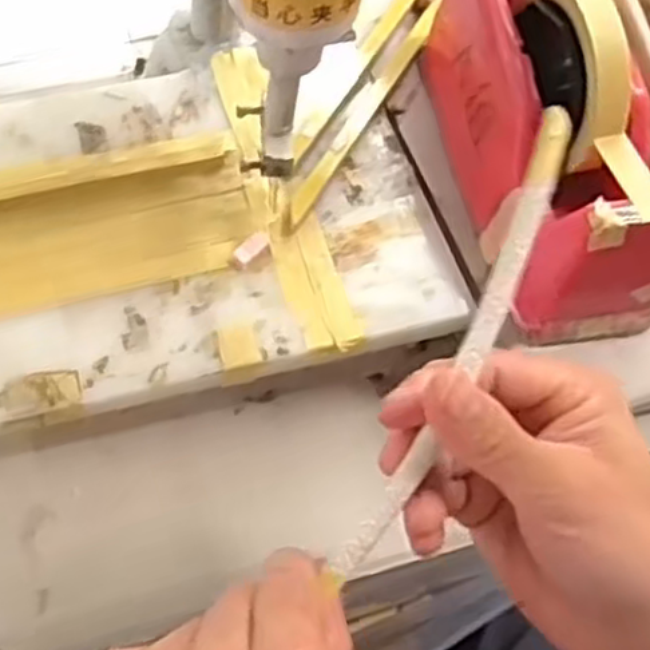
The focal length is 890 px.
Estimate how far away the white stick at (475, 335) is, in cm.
30.7
